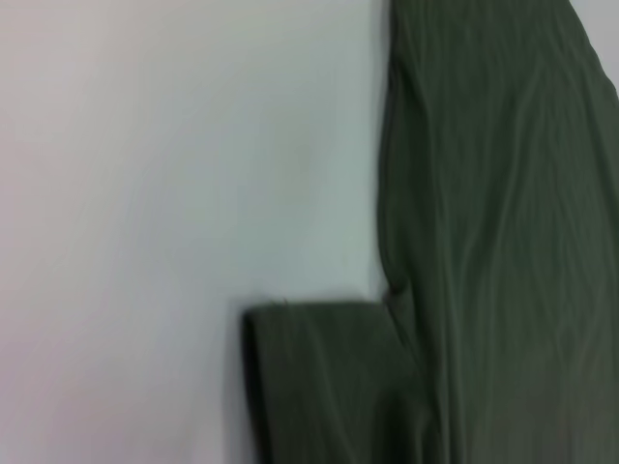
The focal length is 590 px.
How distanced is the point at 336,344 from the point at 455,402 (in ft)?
0.282

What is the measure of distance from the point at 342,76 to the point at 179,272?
5.48 inches

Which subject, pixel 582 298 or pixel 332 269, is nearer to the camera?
pixel 332 269

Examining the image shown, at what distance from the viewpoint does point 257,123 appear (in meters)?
0.236

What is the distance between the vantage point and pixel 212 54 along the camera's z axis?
0.224 meters

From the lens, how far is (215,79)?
0.731 feet

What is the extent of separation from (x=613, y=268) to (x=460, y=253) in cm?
30.8

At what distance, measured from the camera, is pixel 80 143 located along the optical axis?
177mm

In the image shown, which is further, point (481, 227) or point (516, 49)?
point (516, 49)

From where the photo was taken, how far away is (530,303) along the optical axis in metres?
0.404

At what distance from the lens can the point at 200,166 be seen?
211mm

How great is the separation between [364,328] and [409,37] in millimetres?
168

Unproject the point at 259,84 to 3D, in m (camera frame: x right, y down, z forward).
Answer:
(-0.018, -0.062, 0.241)

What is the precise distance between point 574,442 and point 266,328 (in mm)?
314

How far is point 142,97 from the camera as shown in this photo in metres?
0.197

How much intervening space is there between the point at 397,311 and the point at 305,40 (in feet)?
0.435

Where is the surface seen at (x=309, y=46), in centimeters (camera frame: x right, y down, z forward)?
(0.3, -8.6, 26.9)

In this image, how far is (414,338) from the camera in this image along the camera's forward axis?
0.922 feet

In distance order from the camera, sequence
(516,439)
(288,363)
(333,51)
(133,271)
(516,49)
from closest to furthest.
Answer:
1. (133,271)
2. (288,363)
3. (333,51)
4. (516,439)
5. (516,49)

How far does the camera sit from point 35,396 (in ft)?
0.510

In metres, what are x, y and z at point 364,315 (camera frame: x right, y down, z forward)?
(0.027, 0.036, 0.263)

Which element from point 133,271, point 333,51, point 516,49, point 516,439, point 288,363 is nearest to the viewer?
point 133,271

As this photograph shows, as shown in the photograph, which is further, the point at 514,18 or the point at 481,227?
the point at 514,18
